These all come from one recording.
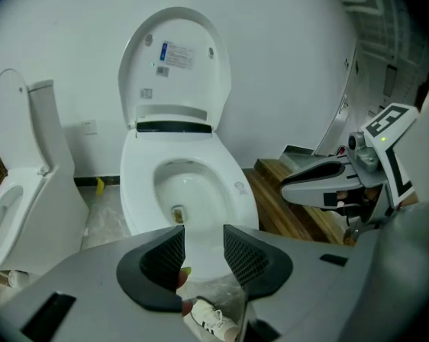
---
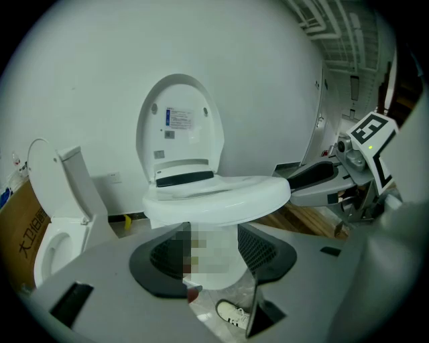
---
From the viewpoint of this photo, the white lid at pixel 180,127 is 47.5 cm away.
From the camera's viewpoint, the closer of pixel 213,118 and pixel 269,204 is pixel 269,204.
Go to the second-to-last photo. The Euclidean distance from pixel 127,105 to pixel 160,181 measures 34.1 cm.
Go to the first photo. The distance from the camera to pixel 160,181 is 47.1 cm.
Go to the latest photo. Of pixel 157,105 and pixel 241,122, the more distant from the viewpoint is pixel 241,122.
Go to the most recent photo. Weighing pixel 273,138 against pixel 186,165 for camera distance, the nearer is pixel 186,165.
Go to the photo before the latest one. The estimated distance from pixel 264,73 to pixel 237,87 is 22.4 cm.
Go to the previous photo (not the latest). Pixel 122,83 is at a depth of 25.4 cm.
